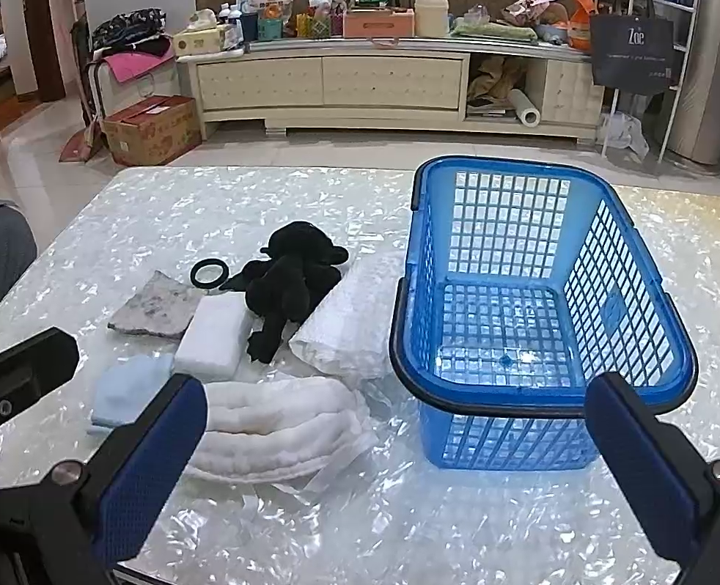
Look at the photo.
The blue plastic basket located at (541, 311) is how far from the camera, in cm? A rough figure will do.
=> Depth: 42 centimeters.
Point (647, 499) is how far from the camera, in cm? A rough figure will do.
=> Depth: 7 centimeters.
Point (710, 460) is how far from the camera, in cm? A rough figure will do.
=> Depth: 28 centimeters.
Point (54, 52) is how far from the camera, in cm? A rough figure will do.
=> Depth: 250 centimeters.
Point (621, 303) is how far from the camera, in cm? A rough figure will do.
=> Depth: 31 centimeters.
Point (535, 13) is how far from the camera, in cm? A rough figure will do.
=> Depth: 142 centimeters.
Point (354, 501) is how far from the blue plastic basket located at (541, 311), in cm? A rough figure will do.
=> About 26 centimeters.
